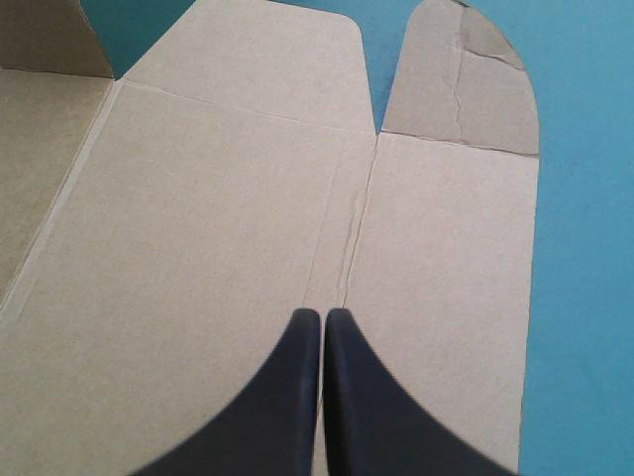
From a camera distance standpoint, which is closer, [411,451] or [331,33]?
[411,451]

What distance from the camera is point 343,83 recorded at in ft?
1.118

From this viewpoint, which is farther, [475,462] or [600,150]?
[600,150]

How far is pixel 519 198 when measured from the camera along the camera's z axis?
29.7 centimetres

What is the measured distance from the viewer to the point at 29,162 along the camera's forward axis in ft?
0.965

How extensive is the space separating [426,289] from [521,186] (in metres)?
0.089

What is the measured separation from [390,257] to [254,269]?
0.261 ft

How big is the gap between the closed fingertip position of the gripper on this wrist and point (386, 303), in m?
0.157

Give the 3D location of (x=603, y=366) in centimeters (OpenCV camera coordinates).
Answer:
(14.8, 7.8, 25.4)

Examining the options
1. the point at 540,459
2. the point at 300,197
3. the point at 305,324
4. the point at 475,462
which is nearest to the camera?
the point at 475,462

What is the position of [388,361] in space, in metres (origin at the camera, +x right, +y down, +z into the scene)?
(0.039, 0.078, 0.260)

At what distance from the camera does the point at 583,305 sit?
0.268m

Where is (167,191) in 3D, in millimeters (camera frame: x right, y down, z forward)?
(-87, -14, 289)

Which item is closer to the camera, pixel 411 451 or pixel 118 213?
pixel 411 451

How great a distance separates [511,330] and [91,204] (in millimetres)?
245

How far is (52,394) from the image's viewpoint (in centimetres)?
24.8

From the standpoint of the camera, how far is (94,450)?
9.31 inches

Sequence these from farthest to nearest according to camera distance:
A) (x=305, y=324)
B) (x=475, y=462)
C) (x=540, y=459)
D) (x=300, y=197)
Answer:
(x=300, y=197) > (x=540, y=459) > (x=305, y=324) > (x=475, y=462)

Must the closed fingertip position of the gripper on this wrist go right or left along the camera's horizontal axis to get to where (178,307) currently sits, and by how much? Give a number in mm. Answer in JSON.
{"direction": "left", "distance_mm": 73}

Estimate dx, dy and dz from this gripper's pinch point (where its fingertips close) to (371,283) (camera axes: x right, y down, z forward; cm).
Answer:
(3.1, 0.7, 15.7)

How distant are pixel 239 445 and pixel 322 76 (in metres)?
0.307

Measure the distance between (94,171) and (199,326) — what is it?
11.7cm

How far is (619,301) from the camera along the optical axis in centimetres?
26.8

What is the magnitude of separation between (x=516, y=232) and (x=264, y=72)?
19.6cm

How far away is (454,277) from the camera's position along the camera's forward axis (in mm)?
278

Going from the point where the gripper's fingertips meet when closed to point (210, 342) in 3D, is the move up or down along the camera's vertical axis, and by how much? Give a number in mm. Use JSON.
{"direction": "down", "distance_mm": 33}

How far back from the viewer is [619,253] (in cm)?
27.9
